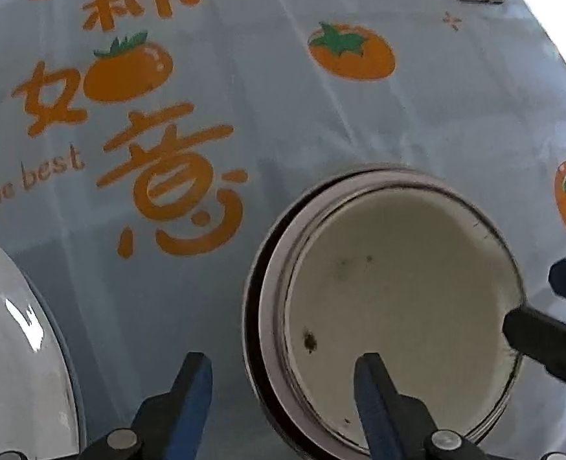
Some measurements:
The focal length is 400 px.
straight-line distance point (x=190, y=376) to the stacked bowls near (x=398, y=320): 10.0 centimeters.
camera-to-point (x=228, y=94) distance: 22.4 centimeters.
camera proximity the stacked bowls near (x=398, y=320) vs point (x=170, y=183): The stacked bowls near (x=398, y=320).
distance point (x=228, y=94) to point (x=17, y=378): 19.0 centimeters.
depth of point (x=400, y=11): 27.5 centimeters.
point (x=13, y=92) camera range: 20.0 centimeters.
